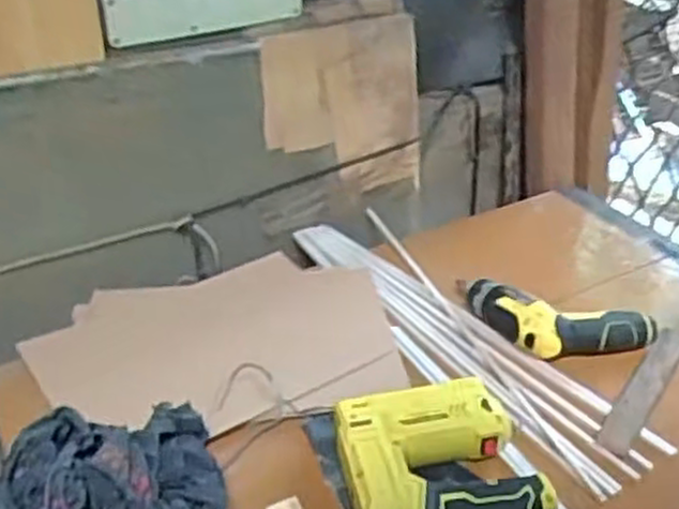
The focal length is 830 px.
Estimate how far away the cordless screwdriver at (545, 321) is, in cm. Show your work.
Opposite edges: (458, 289), (657, 332)
Physical span parallel to the image plane ≈ 21.0 cm
Span in pixels = √((657 − 458)² + (332 − 289)²) = 204 px
Depth = focal length × physical span ÷ span in pixels = 830 × 21.0 ÷ 204 = 85.4 cm
